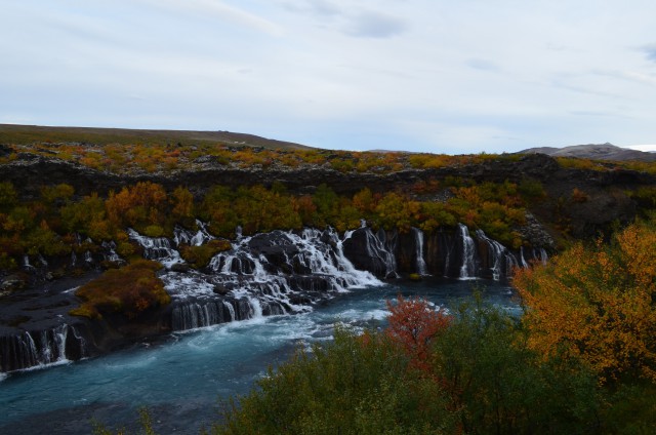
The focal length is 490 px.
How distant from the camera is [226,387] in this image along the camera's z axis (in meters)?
29.7

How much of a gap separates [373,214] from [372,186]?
8.18 m

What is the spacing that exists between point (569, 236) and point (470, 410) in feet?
176

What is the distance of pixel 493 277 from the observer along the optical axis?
193 feet

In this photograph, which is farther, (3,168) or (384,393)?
(3,168)

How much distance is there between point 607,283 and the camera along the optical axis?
2541cm

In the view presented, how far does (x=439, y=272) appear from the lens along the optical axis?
59.9 m

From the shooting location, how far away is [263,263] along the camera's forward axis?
5272 cm

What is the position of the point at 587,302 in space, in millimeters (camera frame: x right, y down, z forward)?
(12451, 4052, 23344)

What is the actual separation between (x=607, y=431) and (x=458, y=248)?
4102 cm

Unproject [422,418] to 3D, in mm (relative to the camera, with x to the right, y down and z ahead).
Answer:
(2980, 6298, 15312)

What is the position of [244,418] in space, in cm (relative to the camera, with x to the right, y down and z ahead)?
(-273, 655, 1592)

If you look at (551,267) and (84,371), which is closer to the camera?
(84,371)

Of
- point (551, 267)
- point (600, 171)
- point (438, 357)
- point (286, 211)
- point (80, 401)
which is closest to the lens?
point (438, 357)

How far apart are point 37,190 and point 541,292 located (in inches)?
2132

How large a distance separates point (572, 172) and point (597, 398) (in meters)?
62.7

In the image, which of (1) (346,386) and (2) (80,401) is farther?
(2) (80,401)

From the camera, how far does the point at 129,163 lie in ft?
225

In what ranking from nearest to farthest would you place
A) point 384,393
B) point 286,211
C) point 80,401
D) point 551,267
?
point 384,393, point 80,401, point 551,267, point 286,211

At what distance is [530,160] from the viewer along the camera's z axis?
251 feet

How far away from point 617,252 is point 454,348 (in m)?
13.9

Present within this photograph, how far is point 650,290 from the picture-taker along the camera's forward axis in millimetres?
23531

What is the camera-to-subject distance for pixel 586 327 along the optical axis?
21.9 m
